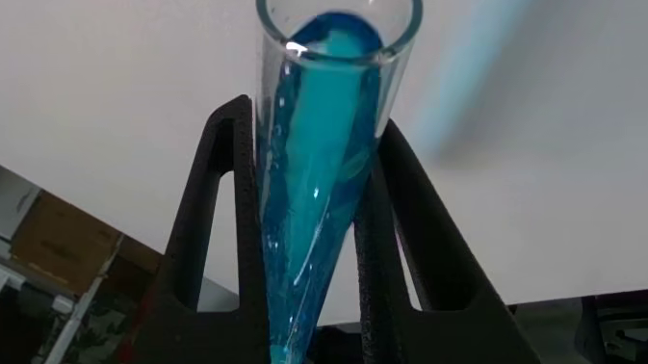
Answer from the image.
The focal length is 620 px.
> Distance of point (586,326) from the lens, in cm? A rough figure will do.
33 cm.
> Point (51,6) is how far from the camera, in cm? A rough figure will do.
23 cm.
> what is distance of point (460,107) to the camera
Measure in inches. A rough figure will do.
8 in.
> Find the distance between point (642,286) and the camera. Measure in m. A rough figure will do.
0.27 m.
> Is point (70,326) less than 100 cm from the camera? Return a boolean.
False
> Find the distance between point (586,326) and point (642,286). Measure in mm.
67 mm.
